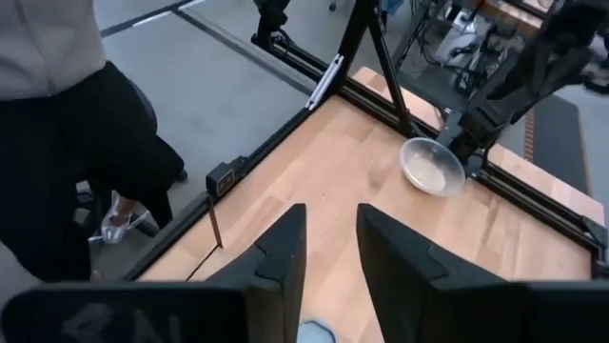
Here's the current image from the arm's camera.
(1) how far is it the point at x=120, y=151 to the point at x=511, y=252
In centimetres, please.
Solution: about 94.4 centimetres
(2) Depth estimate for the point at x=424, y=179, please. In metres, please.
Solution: about 0.708 metres
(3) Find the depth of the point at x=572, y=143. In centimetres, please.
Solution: about 224.9 centimetres
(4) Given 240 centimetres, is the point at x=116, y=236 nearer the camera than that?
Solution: yes
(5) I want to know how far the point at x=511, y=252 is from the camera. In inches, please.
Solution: about 25.8 inches
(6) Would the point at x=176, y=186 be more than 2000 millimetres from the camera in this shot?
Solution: no
